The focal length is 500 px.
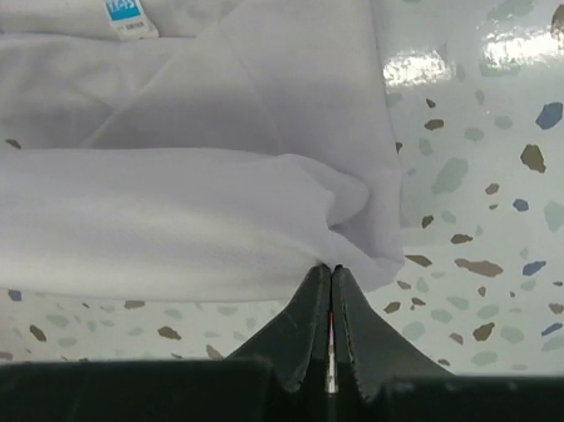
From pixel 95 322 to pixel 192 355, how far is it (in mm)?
85

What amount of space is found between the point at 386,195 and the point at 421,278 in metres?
0.079

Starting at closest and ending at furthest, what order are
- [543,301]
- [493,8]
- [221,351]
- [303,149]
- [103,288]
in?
1. [103,288]
2. [493,8]
3. [303,149]
4. [543,301]
5. [221,351]

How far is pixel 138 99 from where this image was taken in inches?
11.51

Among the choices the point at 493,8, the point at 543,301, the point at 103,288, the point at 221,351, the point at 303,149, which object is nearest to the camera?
the point at 103,288

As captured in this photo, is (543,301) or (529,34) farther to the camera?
(543,301)

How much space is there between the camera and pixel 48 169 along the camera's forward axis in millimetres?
195

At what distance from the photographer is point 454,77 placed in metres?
0.249

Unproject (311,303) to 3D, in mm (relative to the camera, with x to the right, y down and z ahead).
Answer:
(7, 21, 109)

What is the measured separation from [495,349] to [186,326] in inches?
9.49

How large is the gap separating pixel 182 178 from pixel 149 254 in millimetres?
29

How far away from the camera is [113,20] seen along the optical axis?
0.911 ft

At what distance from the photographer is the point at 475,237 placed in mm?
298

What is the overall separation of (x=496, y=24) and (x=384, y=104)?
68 millimetres

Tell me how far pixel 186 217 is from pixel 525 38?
0.613ft

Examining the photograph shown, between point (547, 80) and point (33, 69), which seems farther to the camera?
point (33, 69)

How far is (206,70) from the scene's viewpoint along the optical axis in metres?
0.273

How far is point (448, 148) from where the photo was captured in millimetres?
271

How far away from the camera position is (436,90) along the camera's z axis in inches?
10.06

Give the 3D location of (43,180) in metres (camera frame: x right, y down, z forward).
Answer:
(-0.087, -0.011, 0.190)

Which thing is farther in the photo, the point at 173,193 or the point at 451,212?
the point at 451,212

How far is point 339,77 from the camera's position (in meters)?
0.252

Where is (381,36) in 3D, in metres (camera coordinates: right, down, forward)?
(0.051, -0.089, 0.248)
